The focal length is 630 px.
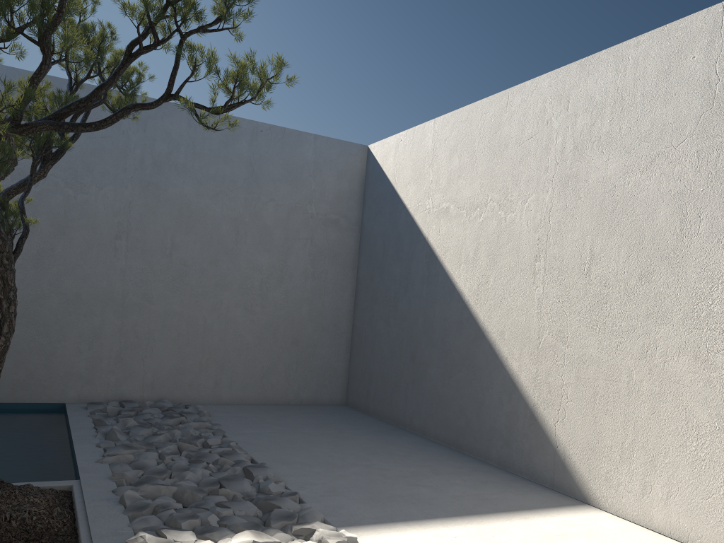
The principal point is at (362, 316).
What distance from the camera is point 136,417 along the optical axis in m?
5.02

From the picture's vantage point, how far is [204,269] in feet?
19.4

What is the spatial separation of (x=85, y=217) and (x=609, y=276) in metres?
4.26

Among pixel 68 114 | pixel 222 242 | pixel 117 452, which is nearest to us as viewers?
pixel 68 114

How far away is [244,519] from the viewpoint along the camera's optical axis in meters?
2.95

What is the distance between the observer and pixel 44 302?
530cm

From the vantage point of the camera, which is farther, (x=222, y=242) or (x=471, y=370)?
(x=222, y=242)

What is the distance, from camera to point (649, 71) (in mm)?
3545

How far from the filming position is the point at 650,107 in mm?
3519

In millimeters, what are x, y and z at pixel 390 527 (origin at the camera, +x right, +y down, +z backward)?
(138, 1018, -3018)

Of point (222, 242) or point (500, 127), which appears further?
point (222, 242)

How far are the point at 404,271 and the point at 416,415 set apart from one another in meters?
1.32

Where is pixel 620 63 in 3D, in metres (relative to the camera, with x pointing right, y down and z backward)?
(1.54, -1.51, -3.73)

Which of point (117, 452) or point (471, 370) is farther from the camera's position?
point (471, 370)

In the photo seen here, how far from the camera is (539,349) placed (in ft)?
13.7

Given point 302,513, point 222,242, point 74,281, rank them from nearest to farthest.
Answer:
point 302,513
point 74,281
point 222,242

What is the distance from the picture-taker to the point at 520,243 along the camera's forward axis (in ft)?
14.4

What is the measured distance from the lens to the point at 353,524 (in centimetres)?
301

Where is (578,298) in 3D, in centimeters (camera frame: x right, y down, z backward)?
(135, -12, -389)

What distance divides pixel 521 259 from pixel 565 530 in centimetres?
190

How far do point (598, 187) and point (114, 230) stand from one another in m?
4.01

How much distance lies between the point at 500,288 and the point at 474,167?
3.43ft

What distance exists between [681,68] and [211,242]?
409cm
